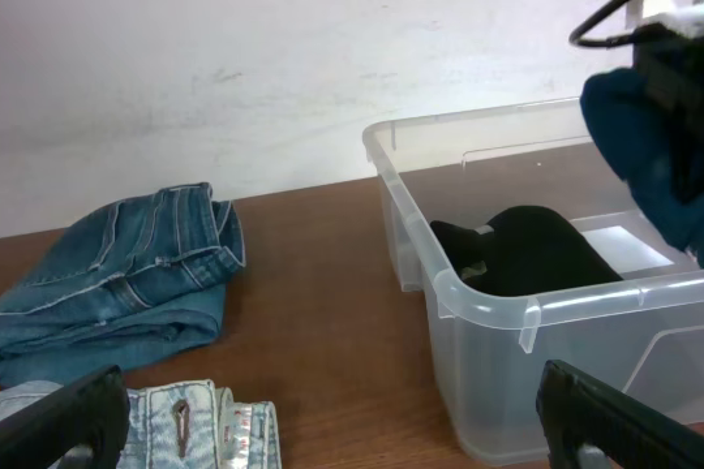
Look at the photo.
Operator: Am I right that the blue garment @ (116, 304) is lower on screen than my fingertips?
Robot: No
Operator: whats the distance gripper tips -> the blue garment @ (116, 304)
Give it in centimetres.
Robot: Around 30.4 cm
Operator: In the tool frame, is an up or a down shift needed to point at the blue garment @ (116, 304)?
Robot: Down
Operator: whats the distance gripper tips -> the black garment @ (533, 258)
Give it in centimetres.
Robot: Around 26.1 cm
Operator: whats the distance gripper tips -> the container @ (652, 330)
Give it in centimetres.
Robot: Around 16.9 cm
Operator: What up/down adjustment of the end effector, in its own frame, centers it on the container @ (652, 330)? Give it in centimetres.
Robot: 4.8 cm down
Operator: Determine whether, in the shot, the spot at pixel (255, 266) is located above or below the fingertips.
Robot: Above
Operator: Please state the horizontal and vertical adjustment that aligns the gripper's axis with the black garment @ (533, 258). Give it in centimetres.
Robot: 14.6 cm right, then 8.0 cm down
